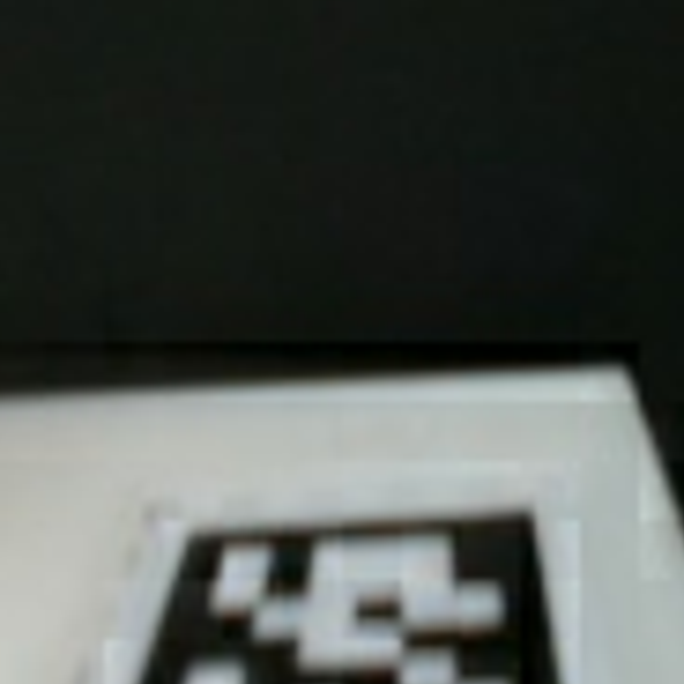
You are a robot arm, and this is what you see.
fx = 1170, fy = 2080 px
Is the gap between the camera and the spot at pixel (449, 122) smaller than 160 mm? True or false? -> True.
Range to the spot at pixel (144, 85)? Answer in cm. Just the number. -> 9.2
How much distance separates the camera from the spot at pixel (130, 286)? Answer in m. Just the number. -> 0.094
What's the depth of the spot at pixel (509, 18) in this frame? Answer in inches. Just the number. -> 3.5
